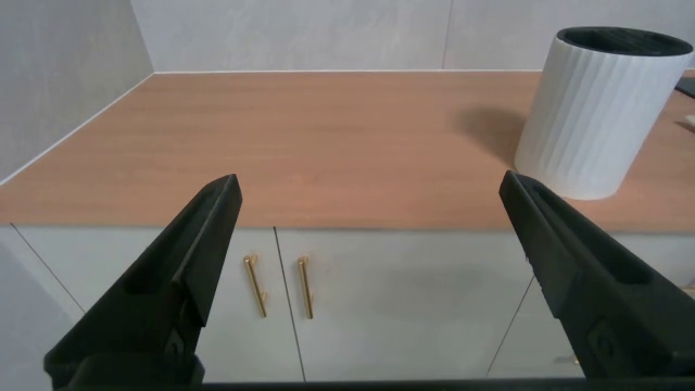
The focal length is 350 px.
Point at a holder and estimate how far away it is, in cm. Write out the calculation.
Location: (603, 109)
Endpoints: (542, 75), (648, 132)
Size in pixels = √((648 - 542)² + (132 - 75)²) = 120 px
True size ≈ 14.6 cm
Distance = focal length × true size / size in pixels = 350 × 14.6 / 120 = 42.6 cm
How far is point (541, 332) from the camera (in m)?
0.683
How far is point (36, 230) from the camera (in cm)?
48.6
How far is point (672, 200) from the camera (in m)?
0.505
